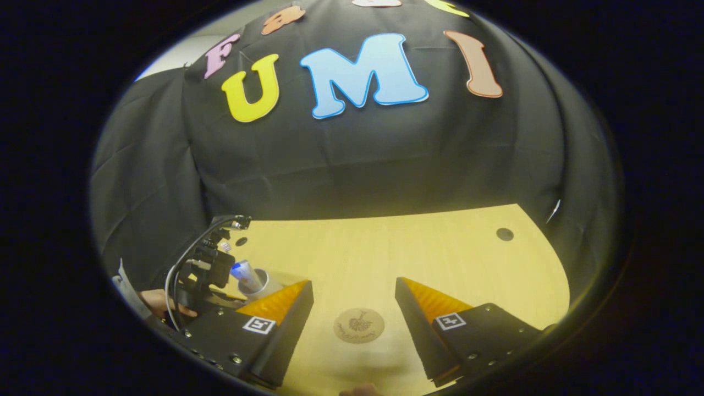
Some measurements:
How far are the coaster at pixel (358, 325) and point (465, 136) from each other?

58.3 centimeters or so.

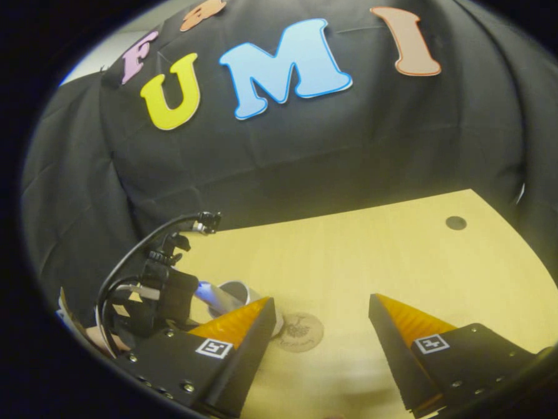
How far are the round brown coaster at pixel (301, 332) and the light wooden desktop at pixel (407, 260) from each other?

25.5 centimeters or so.

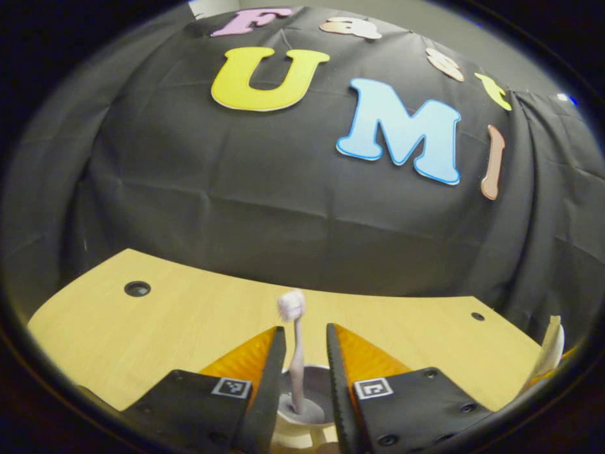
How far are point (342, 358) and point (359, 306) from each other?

41.5 centimeters or so.

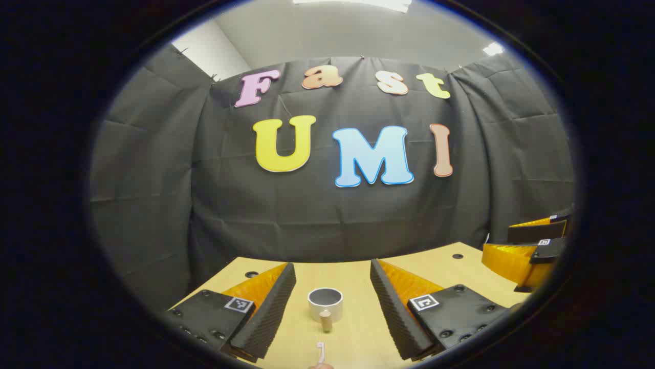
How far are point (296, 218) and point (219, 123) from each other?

71.8 centimeters or so.

